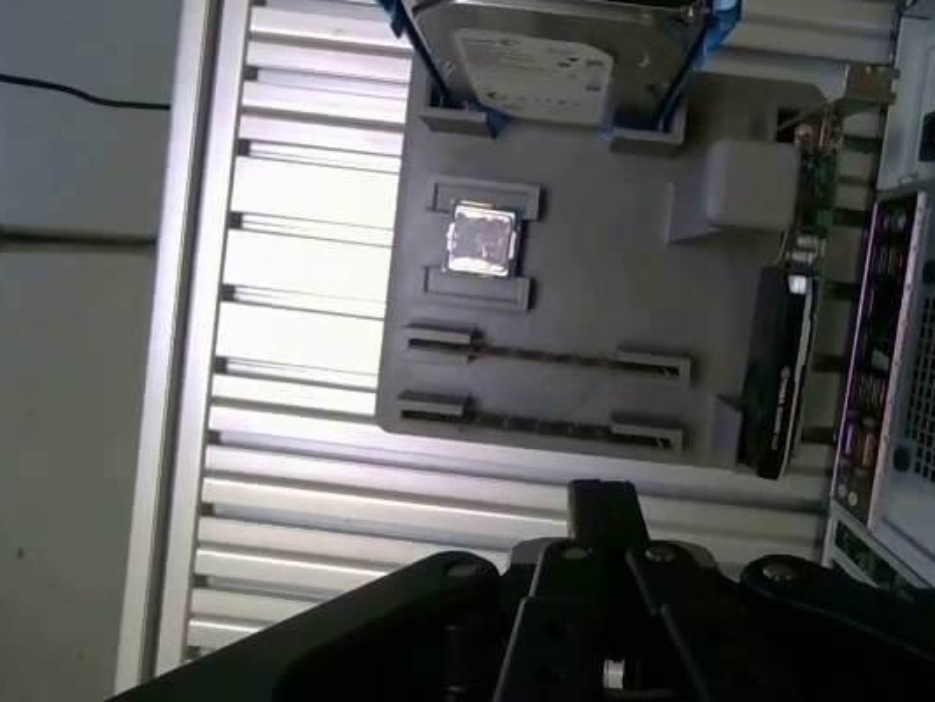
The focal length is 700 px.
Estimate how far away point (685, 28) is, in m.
0.223
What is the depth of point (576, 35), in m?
0.234
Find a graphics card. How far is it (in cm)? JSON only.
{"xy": [776, 369], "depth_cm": 29.4}
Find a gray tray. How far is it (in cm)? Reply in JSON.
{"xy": [588, 283], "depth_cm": 36.1}
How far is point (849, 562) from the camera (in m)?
0.334
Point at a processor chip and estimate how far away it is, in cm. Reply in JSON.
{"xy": [479, 239], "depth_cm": 35.0}
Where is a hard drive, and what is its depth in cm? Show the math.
Location: (553, 44)
Endpoints: (386, 11), (710, 53)
Apparent size = √((710 - 386)² + (53 - 11)²) = 327 px
Actual size ≈ 11.1 cm
Depth = focal length × actual size / apparent size = 700 × 11.1 / 327 = 23.8 cm
